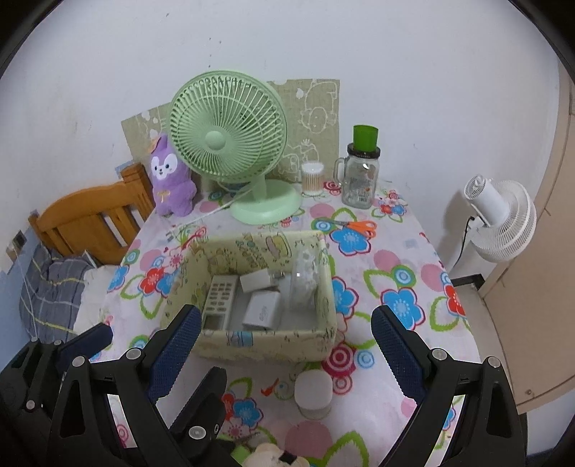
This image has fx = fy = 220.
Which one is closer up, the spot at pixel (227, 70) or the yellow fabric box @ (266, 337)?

yellow fabric box @ (266, 337)

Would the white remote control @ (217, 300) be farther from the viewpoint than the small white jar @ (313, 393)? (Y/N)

Y

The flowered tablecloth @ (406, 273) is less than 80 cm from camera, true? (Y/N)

Y

